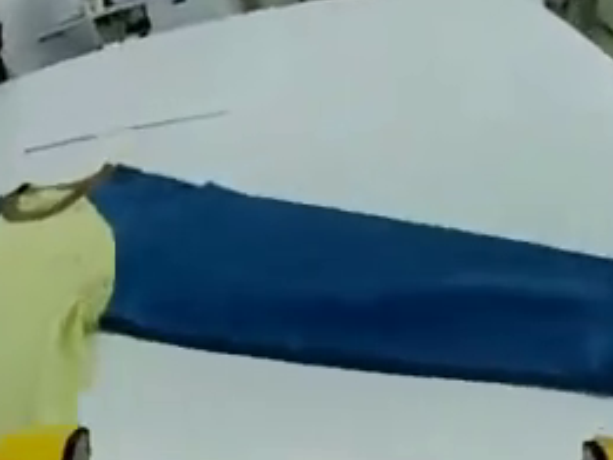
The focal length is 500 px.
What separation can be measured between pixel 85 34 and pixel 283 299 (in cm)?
337.0

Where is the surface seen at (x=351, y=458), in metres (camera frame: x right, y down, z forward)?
(0.017, 0.093, 0.187)

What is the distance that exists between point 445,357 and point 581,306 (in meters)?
0.074

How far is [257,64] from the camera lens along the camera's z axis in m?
0.659

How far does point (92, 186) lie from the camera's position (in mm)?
435

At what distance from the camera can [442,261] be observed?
264 mm

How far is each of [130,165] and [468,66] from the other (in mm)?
365

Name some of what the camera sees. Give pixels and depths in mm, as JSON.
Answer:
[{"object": "blue sleeve", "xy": [374, 285], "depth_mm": 261}]

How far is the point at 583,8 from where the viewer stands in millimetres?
3194

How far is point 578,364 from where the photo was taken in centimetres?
19.0

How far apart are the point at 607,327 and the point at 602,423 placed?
0.170 feet

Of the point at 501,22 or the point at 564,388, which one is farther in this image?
the point at 501,22

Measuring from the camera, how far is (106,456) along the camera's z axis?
0.677 feet

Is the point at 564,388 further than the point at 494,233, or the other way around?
the point at 494,233

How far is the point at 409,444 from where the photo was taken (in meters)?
0.186

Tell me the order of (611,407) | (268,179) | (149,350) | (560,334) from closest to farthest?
(611,407) < (560,334) < (149,350) < (268,179)

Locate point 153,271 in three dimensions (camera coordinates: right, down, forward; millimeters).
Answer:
(-98, 27, 309)

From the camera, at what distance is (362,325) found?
0.241 m
